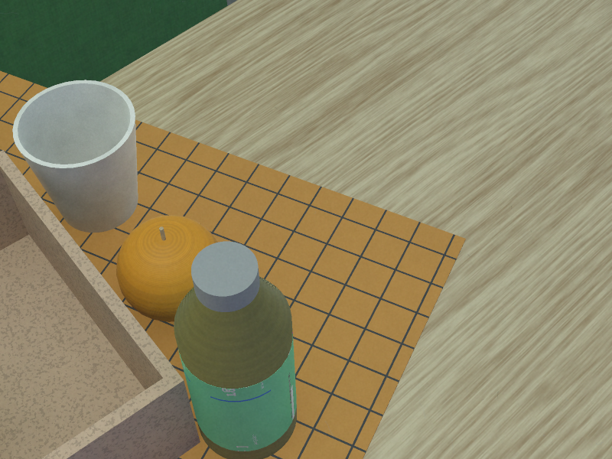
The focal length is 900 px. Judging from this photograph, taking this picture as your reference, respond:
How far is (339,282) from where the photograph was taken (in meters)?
0.575

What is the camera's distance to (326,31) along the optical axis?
724mm

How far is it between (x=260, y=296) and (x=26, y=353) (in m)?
0.201

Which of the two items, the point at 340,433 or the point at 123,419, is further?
the point at 340,433

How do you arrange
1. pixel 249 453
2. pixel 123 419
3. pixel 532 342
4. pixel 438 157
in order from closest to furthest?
pixel 123 419 < pixel 249 453 < pixel 532 342 < pixel 438 157

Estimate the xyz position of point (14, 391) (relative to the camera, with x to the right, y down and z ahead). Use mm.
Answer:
(-171, 95, 529)

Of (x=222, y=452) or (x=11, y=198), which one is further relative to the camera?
(x=11, y=198)

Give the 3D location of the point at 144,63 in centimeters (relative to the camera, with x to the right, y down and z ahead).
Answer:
(-12.6, -13.0, 70.5)

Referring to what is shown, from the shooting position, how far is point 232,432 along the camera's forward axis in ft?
1.551

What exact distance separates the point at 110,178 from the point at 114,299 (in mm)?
105

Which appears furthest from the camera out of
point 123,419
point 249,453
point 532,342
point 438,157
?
point 438,157

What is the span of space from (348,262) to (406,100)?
157 mm

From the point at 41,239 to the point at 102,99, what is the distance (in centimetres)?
10.0

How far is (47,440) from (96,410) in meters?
0.032

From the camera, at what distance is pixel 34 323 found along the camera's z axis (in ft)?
1.828

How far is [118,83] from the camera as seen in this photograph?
2.270ft

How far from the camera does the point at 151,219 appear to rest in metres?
0.540

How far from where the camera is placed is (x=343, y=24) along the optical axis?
0.730m

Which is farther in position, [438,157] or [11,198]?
[438,157]

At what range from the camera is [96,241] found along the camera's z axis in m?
0.598

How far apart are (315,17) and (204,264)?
1.267ft

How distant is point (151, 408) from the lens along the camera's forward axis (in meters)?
0.449

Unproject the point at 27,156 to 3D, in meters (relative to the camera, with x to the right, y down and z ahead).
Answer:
(-0.167, -0.044, 0.539)
